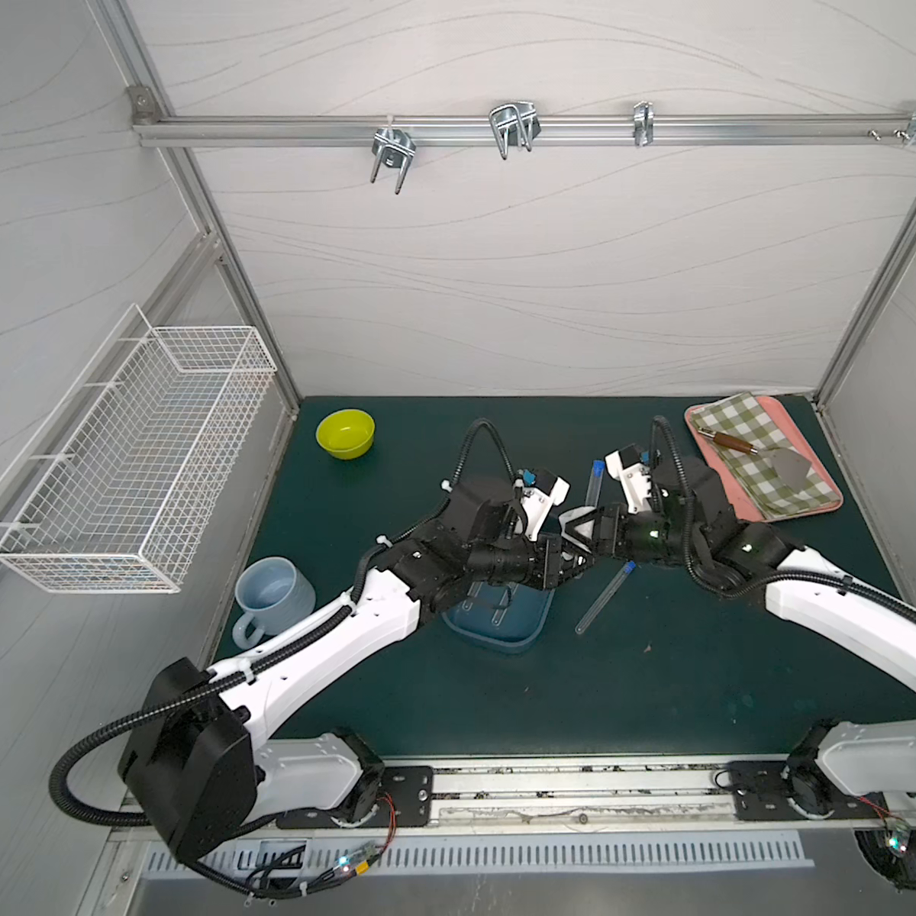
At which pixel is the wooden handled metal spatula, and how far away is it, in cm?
(788, 466), 110.3 cm
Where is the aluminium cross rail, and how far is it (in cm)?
(146, 130), 78.5 cm
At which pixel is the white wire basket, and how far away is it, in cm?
(125, 488), 69.6 cm
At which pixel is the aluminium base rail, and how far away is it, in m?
(611, 791), 0.767 m
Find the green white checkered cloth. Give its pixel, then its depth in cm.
(742, 417), 119.4 cm
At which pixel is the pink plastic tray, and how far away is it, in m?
(775, 411), 1.209 m
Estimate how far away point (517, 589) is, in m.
0.94
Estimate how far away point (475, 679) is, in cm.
85.9
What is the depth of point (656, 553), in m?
0.66
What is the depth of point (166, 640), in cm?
84.0
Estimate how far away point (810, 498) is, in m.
1.06
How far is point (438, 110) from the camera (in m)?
0.82
